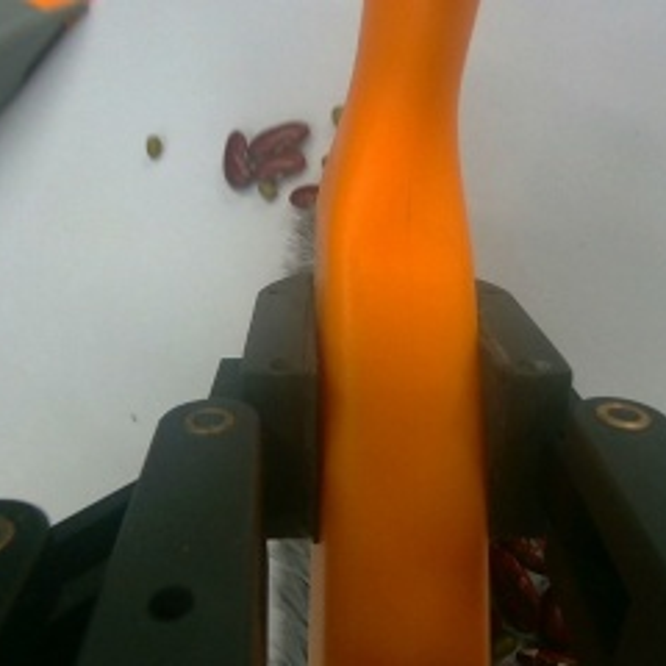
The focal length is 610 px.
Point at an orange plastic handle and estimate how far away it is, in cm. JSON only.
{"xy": [398, 575], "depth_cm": 7.1}
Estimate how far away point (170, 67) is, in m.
0.180
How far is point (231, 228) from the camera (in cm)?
16.3
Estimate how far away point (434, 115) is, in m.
0.071
